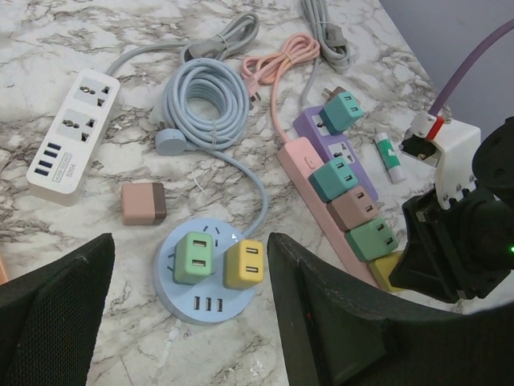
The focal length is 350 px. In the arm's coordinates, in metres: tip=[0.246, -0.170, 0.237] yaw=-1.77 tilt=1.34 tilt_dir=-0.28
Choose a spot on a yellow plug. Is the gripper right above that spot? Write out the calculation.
Yellow plug: pixel (243, 273)
Where the gripper would land: (127, 311)
Gap right in the image ≈ 0.093 m
Gap up in the image ≈ 0.027 m
Image right, in the arm's axes = (cos(yaw), sin(yaw)) = (cos(-1.77), sin(-1.77)) = (-0.198, -0.980)
Image up, in the arm's axes = (-sin(yaw), cos(yaw)) = (0.980, -0.198)
Move = gap right × image right + gap up × image up = 0.093 × (-0.198, -0.980) + 0.027 × (0.980, -0.198) = (0.008, -0.096) m
Target = tip + move = (0.246, -0.170) + (0.008, -0.096) = (0.254, -0.266) m
Length of the move = √(0.008² + (-0.096)²) = 0.096 m
Lined up (within 0.02 m)? 0.096 ≥ 0.02, so no
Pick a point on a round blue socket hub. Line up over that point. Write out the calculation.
Round blue socket hub: pixel (203, 303)
Where the gripper would land: (127, 311)
Gap right in the image ≈ 0.070 m
Gap up in the image ≈ 0.006 m
Image right, in the arm's axes = (cos(yaw), sin(yaw)) = (cos(-1.77), sin(-1.77)) = (-0.198, -0.980)
Image up, in the arm's axes = (-sin(yaw), cos(yaw)) = (0.980, -0.198)
Move = gap right × image right + gap up × image up = 0.070 × (-0.198, -0.980) + 0.006 × (0.980, -0.198) = (-0.008, -0.070) m
Target = tip + move = (0.246, -0.170) + (-0.008, -0.070) = (0.238, -0.240) m
Length of the move = √((-0.008)² + (-0.070)²) = 0.070 m
Lined up to begin with (within 0.02 m)? 0.070 ≥ 0.02, so no
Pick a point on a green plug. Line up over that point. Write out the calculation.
Green plug: pixel (196, 244)
Where the gripper would land: (127, 311)
Gap right in the image ≈ 0.048 m
Gap up in the image ≈ 0.050 m
Image right, in the arm's axes = (cos(yaw), sin(yaw)) = (cos(-1.77), sin(-1.77)) = (-0.198, -0.980)
Image up, in the arm's axes = (-sin(yaw), cos(yaw)) = (0.980, -0.198)
Move = gap right × image right + gap up × image up = 0.048 × (-0.198, -0.980) + 0.050 × (0.980, -0.198) = (0.039, -0.057) m
Target = tip + move = (0.246, -0.170) + (0.039, -0.057) = (0.285, -0.227) m
Length of the move = √(0.039² + (-0.057)²) = 0.069 m
Lined up to begin with (within 0.02 m)? 0.069 ≥ 0.02, so no
